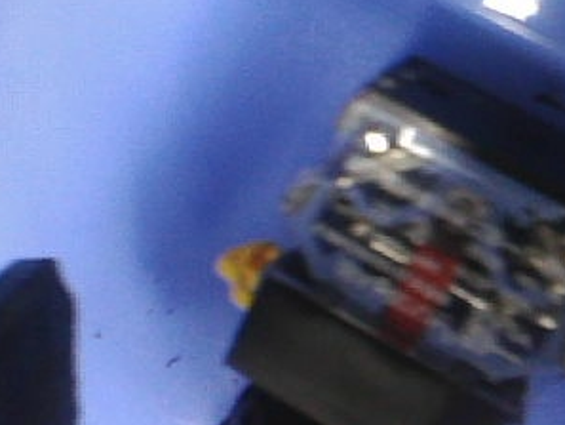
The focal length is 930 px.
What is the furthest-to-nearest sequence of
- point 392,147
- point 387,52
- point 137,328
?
point 137,328 > point 387,52 > point 392,147

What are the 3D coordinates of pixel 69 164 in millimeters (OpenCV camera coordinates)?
(-33, -8, 149)

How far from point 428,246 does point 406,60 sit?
0.093 feet

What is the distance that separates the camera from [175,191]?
5.65 inches

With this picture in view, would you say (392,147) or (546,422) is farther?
(546,422)

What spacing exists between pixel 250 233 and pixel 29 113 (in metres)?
0.040

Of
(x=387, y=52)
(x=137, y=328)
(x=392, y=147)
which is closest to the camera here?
(x=392, y=147)

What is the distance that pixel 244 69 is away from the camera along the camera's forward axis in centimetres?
13.3

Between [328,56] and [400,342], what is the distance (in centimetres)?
4.3

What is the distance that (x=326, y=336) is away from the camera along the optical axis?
10.8 centimetres

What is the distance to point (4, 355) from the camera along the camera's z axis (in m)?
0.098

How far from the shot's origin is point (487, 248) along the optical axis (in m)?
0.100

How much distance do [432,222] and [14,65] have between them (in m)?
0.077

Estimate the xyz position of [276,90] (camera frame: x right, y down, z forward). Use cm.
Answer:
(-0.1, -1.7, 13.2)

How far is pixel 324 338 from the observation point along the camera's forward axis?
0.108 m

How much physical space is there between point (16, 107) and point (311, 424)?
0.228 ft

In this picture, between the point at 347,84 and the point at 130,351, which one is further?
the point at 130,351

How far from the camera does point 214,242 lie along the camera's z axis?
0.473 feet

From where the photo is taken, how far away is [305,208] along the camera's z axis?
105 mm

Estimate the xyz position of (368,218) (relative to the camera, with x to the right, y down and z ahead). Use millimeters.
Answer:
(9, 1, 103)

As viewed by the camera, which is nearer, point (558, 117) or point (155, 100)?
point (558, 117)

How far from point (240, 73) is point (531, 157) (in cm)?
4.8

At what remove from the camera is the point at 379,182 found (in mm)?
101
